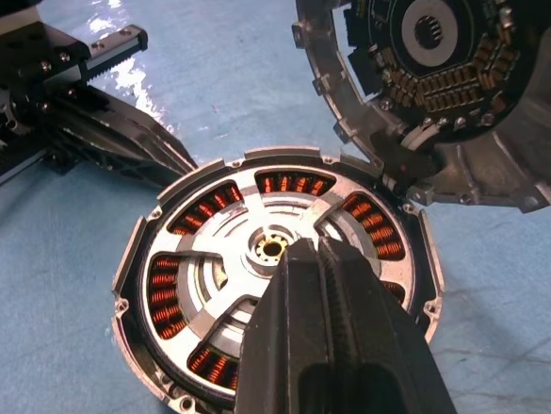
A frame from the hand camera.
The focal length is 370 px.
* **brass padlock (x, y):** No brass padlock visible.
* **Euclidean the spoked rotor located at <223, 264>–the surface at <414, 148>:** 65 mm.
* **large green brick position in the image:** Large green brick not found.
